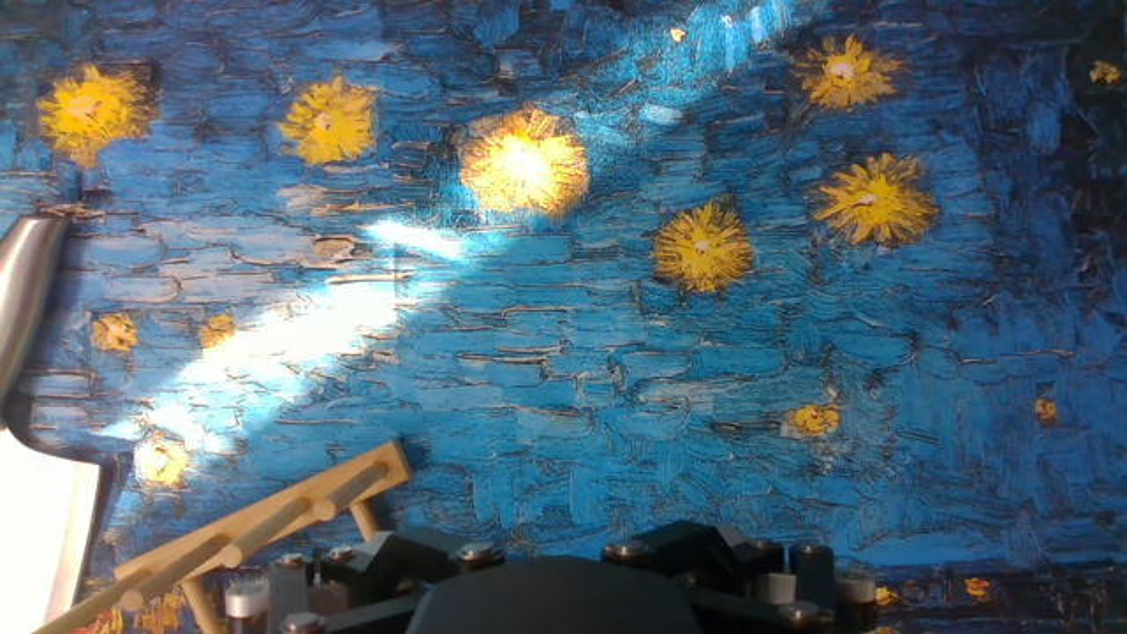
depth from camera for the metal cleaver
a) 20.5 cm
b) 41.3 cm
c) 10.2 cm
b)
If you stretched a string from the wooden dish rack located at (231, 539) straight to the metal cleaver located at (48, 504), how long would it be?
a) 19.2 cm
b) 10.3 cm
b)
